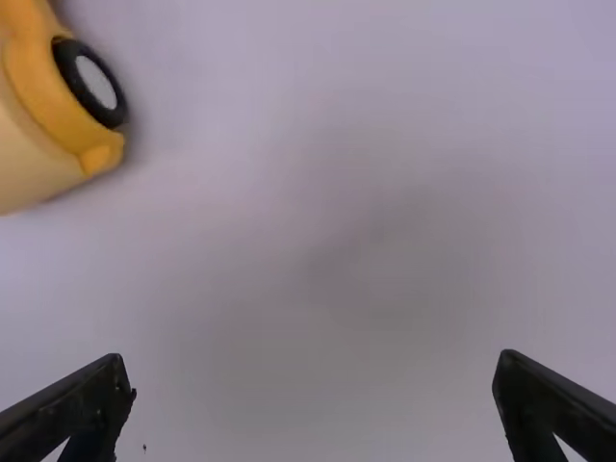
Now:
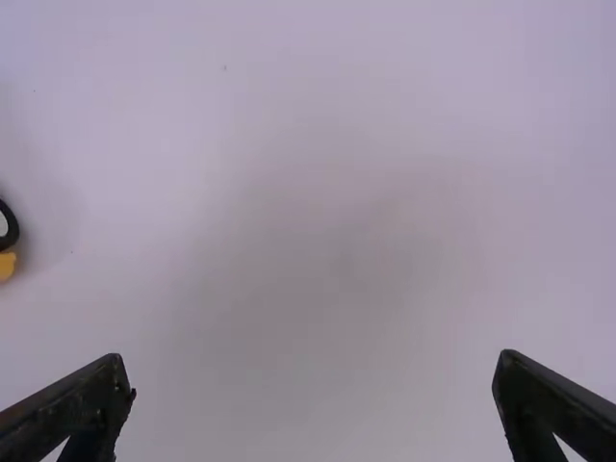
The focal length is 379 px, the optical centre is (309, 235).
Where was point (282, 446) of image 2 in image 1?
[415, 405]
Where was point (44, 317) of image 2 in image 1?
[152, 222]
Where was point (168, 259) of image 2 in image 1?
[301, 160]
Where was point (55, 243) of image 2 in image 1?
[167, 132]
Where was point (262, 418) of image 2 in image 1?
[395, 370]
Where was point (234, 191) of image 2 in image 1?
[392, 73]
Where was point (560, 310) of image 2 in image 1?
out of view
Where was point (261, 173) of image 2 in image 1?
[430, 50]
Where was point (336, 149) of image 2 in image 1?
[538, 19]
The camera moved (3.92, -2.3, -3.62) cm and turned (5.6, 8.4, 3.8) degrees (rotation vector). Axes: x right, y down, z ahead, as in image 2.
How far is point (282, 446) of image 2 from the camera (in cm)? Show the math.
Match in image 1: (415, 405)
Lens distortion: small
Without the rotation = (415, 405) rotated by (-5.6, -8.4, -3.8) degrees = (373, 439)
Shift in x = 373 - 282 = 91 px
Pixels from centre = 373 - 309 = 64 px
Depth = (focal length * move right - pixels from centre * move ahead) / shift = (379 * 3.92 - 64 * (-3.62)) / 91 = (1485.68 - (-231.68)) / 91 = 1717.36 / 91 = 18.9 cm
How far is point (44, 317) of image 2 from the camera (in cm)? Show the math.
Match in image 1: (152, 222)
Lens distortion: small
Without the rotation = (152, 222) rotated by (-5.6, -8.4, -3.8) degrees = (82, 273)
Shift in y = 273 - 317 = -44 px
Pixels from centre = 273 - 235 = 38 px
Depth = (focal length * move down - pixels from centre * move ahead) / shift = (379 * (-2.3) - 38 * (-3.62)) / (-44) = (-871.7 - (-137.56)) / (-44) = -734.14 / (-44) = 16.7 cm
